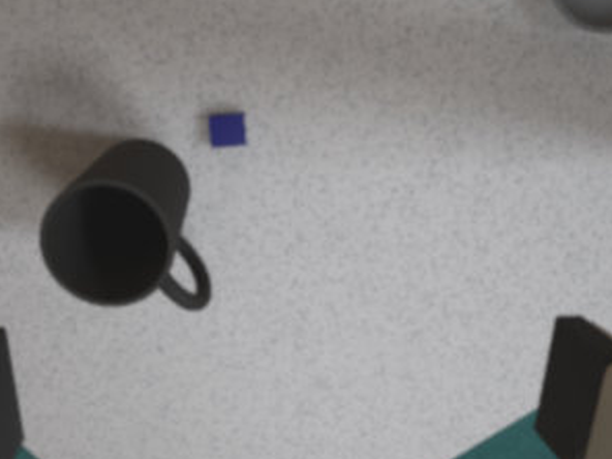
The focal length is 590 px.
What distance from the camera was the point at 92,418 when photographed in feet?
1.416

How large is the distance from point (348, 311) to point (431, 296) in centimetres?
5.8

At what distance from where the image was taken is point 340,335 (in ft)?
1.418

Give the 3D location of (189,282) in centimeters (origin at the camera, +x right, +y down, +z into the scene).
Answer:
(-8.2, 3.7, 40.6)

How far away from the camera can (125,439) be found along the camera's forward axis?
0.440 m

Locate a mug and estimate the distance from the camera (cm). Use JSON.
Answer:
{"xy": [125, 230], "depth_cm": 38.4}

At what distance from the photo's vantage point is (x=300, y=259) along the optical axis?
0.411 m

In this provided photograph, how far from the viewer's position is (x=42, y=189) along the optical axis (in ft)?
1.229

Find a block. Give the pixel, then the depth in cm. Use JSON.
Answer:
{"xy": [228, 129], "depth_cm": 36.7}

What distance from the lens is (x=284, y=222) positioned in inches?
15.79

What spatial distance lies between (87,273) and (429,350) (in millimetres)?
257

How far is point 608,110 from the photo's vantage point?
403 millimetres

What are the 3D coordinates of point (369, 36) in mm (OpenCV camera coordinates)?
(36, -114, 372)

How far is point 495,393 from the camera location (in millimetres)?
461
